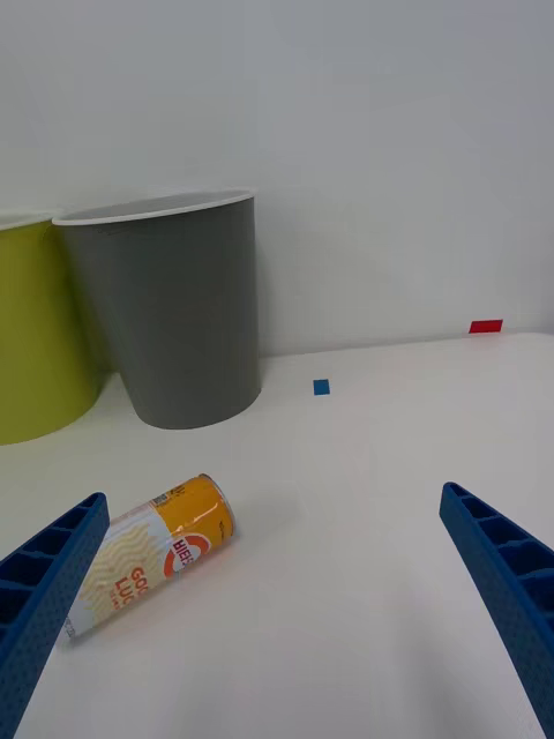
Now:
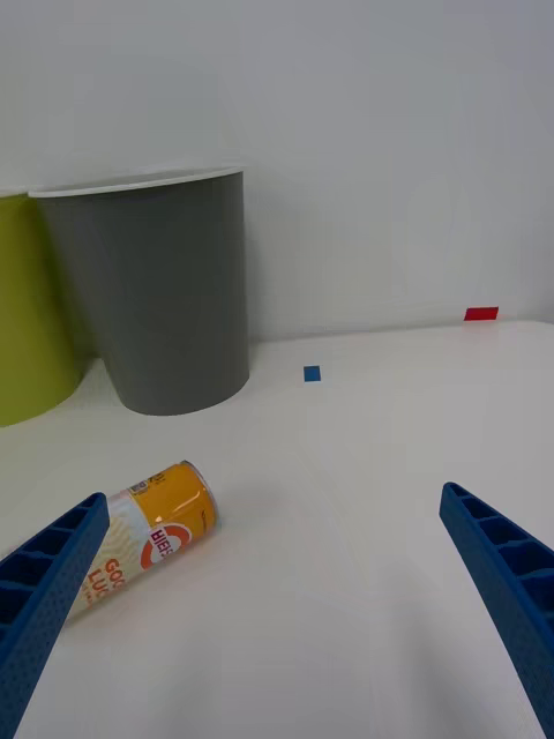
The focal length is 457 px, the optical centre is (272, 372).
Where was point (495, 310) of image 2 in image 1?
[500, 322]
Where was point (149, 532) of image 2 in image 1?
[171, 542]
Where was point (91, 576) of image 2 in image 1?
[118, 584]
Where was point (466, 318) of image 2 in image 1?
[471, 330]
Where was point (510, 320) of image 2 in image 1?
[512, 332]
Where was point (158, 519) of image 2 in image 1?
[179, 528]
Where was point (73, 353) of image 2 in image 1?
[90, 370]
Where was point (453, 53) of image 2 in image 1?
[452, 81]
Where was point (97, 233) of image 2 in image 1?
[117, 258]
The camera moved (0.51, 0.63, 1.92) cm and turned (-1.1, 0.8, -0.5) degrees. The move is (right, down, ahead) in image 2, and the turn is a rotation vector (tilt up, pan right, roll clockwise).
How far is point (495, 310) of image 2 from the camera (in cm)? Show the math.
Same point in image 1: (500, 322)
Lens distortion: small
Corrected for the turn = (500, 322) rotated by (1.1, -0.8, 0.5) degrees = (493, 315)
Disparity in y = 315 - 310 = 5 px, too small to triangulate
Estimated depth ≈ 61.8 cm
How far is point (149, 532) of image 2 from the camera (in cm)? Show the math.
Same point in image 1: (171, 542)
Lens distortion: small
Corrected for the turn = (171, 542) rotated by (1.1, -0.8, 0.5) degrees = (164, 532)
Disparity in x = 164 - 149 = 15 px
Pixels from centre = 164 - 272 = -108 px
Depth = (focal length × move right - pixels from centre × move ahead) / disparity = (457 × 0.51 - (-108) × 1.92) / 15 = (233.07 - (-207.36)) / 15 = 440.43 / 15 = 29.4 cm
